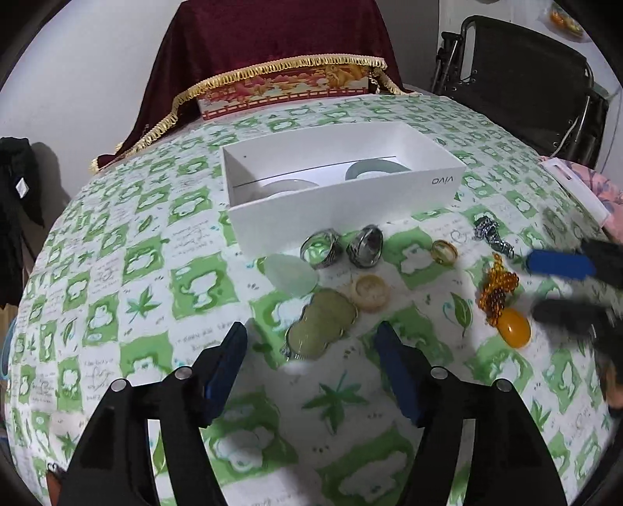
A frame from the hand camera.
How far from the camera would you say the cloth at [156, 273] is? Around 14.8 centimetres
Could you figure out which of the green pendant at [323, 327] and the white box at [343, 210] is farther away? The white box
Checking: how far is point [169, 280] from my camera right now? Around 14.4 centimetres
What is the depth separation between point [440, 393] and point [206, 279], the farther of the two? Around 8.1 centimetres
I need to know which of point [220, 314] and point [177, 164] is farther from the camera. Point [177, 164]
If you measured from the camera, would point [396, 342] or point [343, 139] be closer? Point [396, 342]
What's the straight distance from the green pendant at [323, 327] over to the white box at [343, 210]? Around 7.5 centimetres
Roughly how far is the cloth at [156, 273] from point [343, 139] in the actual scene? Around 20.0 centimetres
